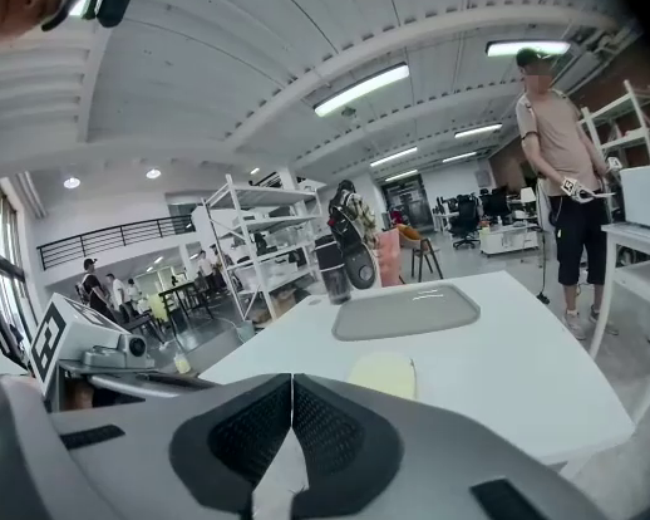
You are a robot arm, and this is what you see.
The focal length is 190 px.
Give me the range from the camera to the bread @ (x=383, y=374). 0.26 m
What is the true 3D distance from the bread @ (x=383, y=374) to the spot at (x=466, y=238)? 5.23 m
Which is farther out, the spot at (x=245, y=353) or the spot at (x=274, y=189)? the spot at (x=274, y=189)
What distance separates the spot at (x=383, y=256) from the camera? 2.56 m
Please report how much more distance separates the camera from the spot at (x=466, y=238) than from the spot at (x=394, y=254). 1.83 m
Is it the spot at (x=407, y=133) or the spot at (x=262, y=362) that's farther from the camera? the spot at (x=407, y=133)
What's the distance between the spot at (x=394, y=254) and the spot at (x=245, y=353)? 2.23 m
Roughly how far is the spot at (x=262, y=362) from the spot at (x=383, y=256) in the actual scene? 2.36 m
